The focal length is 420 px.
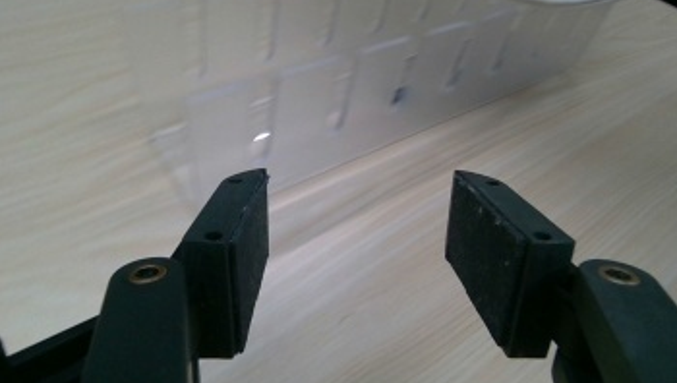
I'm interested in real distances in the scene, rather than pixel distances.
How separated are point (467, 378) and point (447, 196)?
9.3cm

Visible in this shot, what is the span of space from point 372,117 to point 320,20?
77mm

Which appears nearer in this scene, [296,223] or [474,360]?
[474,360]

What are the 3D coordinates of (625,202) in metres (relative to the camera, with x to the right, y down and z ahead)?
(0.163, 0.006, 0.238)

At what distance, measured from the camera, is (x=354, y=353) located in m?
0.16

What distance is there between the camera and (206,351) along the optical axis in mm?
78

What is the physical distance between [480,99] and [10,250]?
0.26m

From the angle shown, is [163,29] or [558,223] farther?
[558,223]

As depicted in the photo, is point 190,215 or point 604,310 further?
point 190,215

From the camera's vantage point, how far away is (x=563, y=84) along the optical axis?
1.029ft

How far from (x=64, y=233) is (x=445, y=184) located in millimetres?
182

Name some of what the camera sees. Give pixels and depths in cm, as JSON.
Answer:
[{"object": "tray", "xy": [349, 89], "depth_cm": 18.3}]

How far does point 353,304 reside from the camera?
0.564 ft

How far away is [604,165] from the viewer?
257 mm

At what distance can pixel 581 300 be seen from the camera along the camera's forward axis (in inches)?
2.69

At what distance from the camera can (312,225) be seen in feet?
0.64

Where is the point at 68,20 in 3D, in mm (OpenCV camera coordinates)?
(-178, -113, 276)

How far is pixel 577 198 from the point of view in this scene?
234mm
